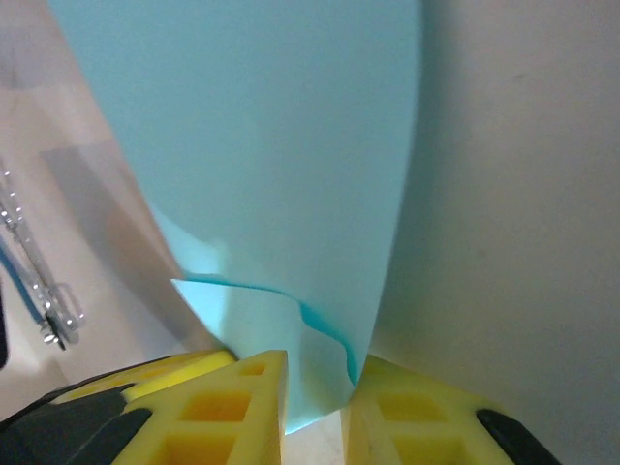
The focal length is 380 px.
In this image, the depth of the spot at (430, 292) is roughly 3 in.
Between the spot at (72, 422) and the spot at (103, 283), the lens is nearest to the spot at (72, 422).
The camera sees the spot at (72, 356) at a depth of 18 in.
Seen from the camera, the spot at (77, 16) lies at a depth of 5 in.
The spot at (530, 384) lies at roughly 3 in from the camera.
